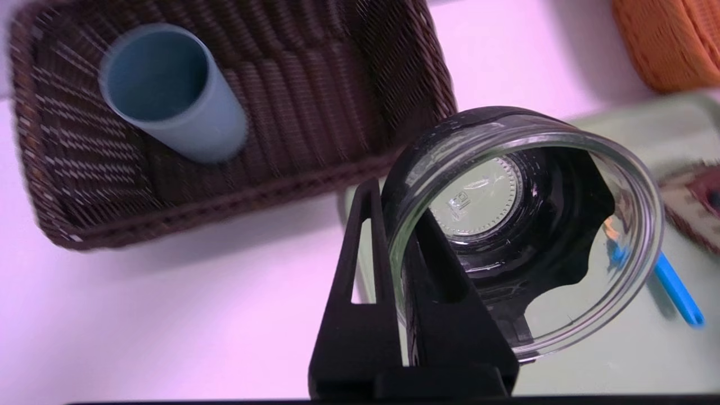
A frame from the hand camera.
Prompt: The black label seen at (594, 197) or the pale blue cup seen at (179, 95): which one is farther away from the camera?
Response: pale blue cup

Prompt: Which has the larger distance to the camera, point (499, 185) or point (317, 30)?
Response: point (317, 30)

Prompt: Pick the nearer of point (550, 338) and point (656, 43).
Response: point (550, 338)

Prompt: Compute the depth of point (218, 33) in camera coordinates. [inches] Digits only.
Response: 12.8

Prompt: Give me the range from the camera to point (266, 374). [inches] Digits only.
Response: 12.3

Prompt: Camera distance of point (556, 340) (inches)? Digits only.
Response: 4.6

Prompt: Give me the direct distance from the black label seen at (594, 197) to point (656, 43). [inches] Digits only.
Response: 12.7

